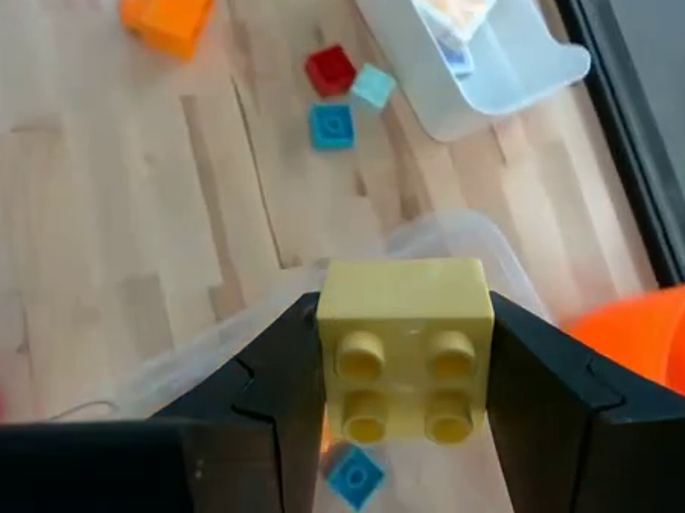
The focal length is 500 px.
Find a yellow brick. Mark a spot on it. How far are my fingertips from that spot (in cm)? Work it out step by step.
Where the fingertips would meet: pixel (409, 320), depth: about 10.9 cm
Yellow brick: pixel (407, 344), depth: about 8.8 cm
Ahead = object depth - fingertip depth = 8.8 - 10.9 = -2.1 cm
Right of the fingertips: about -0.2 cm
Down from the fingertips: about 0.1 cm
Distance = sqrt(ahead^2 + right^2 + down^2) = sqrt((-2.1)^2 + (-0.2)^2 + 0.1^2) = 2.1 cm
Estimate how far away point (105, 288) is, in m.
0.349
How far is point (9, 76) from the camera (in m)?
0.360
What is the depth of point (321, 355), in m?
0.089
